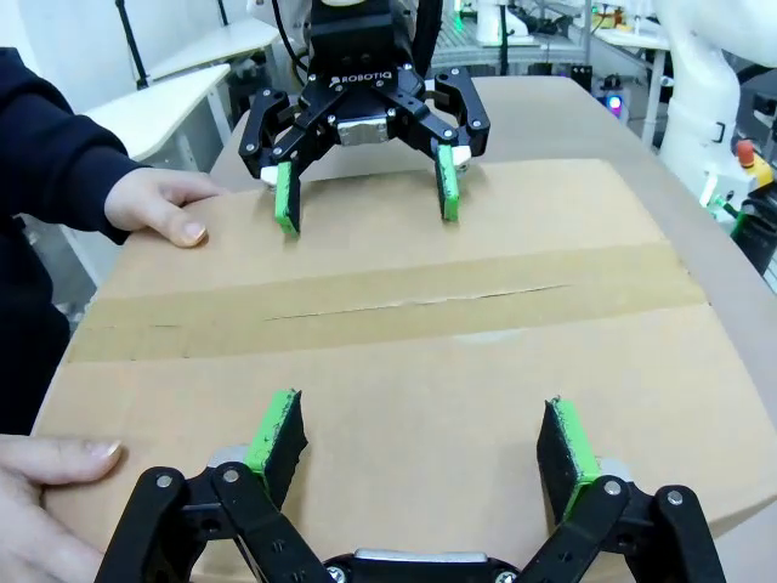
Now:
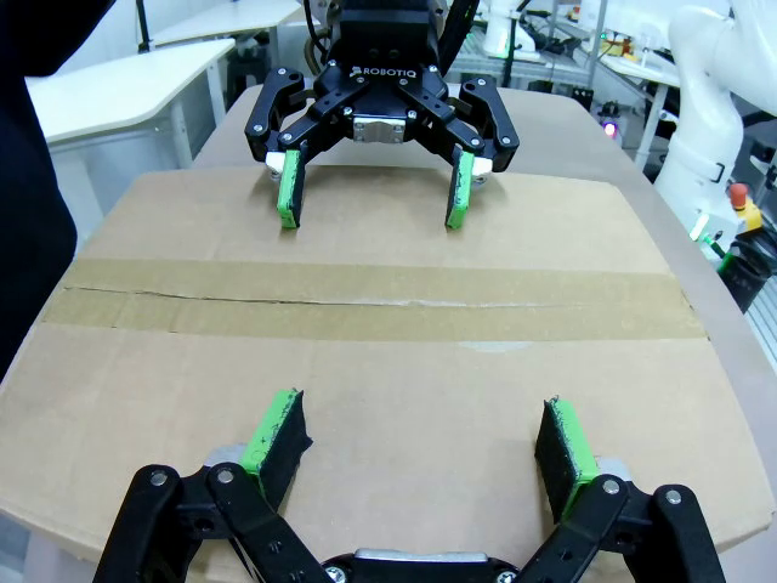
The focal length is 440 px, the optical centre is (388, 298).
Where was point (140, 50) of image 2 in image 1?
[138, 86]
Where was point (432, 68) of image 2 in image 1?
[407, 66]
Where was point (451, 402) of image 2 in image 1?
[447, 395]
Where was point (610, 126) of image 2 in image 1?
[614, 100]
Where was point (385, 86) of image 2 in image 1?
[362, 90]
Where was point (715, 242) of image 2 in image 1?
[727, 203]
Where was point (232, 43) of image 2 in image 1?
[227, 67]
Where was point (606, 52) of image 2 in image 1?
[599, 26]
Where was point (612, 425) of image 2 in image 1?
[611, 402]
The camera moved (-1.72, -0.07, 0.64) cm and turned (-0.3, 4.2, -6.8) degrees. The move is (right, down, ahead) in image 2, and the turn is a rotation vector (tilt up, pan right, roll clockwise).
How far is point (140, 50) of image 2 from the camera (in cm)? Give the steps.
In image 1: (138, 86)
Lens distortion: too large to triangulate
Estimated depth ≈ 117.2 cm
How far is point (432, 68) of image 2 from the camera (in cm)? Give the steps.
In image 1: (407, 66)
Lens distortion: too large to triangulate
Estimated depth ≈ 24.4 cm
